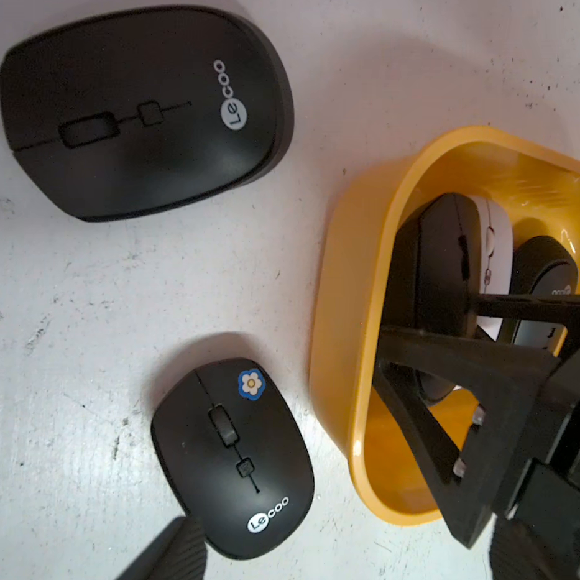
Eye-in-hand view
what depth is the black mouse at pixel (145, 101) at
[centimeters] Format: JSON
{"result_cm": 13.5}
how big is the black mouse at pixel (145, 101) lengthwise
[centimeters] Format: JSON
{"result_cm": 9.4}
